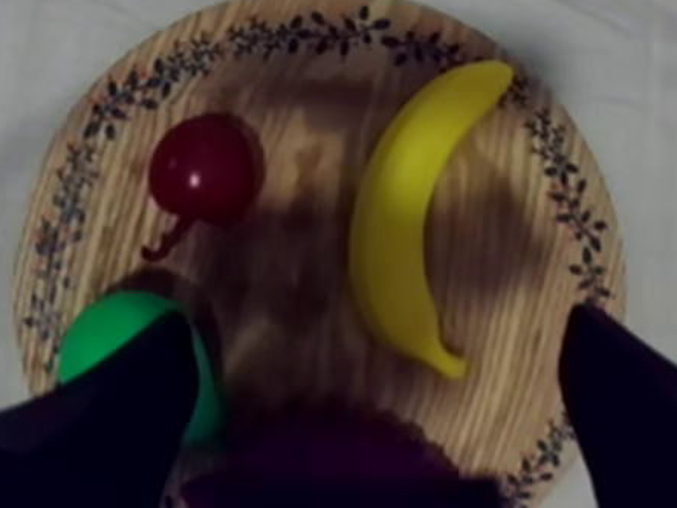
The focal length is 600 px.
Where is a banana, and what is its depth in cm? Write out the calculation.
Pixel: (457, 97)
Opposite edges: (399, 351), (443, 74)
Apparent size = sqrt((443 - 399)^2 + (351 - 74)^2) = 280 px
Actual size: about 12.3 cm
Depth = focal length * actual size / apparent size = 600 * 12.3 / 280 = 26.4 cm
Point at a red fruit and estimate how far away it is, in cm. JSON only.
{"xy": [205, 161], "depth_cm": 22.4}
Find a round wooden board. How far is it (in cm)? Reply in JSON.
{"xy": [307, 58], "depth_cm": 26.7}
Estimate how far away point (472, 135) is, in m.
0.282
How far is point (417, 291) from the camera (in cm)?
25.5
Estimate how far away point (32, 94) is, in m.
0.244
